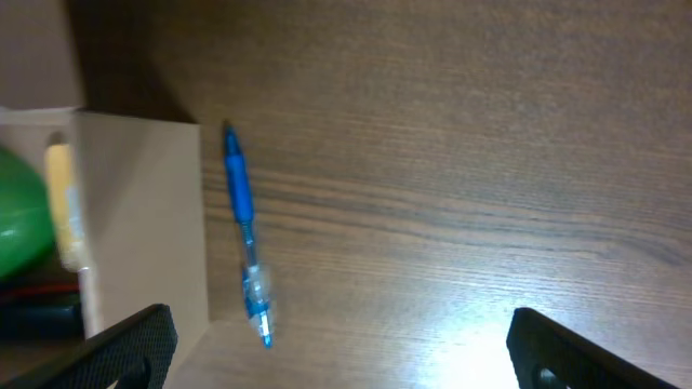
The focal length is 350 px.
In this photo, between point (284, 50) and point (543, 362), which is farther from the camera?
point (284, 50)

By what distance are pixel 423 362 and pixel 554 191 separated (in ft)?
0.47

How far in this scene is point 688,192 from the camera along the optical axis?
0.716 feet

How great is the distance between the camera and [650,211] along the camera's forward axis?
0.724 feet

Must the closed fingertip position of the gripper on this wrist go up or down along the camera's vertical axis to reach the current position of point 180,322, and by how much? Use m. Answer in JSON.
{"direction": "down", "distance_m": 0.038}

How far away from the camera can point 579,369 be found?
0.07 meters

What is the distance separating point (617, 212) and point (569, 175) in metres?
0.04

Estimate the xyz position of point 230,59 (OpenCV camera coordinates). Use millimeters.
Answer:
(-67, -80, 210)

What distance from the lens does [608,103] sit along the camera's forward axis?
0.690 feet

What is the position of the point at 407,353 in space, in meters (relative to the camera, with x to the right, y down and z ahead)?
(0.044, 0.110, 0.239)

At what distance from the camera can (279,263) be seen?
0.23m

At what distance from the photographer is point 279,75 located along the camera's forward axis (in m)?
0.21

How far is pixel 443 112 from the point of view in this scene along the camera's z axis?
0.21 metres

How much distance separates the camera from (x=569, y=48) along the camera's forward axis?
20.6cm

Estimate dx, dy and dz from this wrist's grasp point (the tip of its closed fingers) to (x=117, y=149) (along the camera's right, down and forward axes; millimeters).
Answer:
(-90, -52, 44)

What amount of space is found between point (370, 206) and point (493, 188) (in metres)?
0.08

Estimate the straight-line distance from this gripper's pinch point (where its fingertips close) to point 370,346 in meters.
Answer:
0.16

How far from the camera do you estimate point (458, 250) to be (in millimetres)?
227

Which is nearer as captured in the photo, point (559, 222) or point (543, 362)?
point (543, 362)

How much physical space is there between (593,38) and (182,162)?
249 mm

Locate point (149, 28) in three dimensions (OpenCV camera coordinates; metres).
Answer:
(-0.116, -0.099, 0.208)

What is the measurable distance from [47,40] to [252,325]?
0.22m

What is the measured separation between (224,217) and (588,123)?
234 mm

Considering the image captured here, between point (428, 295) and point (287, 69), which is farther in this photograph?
point (428, 295)

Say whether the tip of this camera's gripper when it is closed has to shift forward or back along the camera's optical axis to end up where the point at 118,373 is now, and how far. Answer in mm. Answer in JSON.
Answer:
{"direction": "back", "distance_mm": 22}
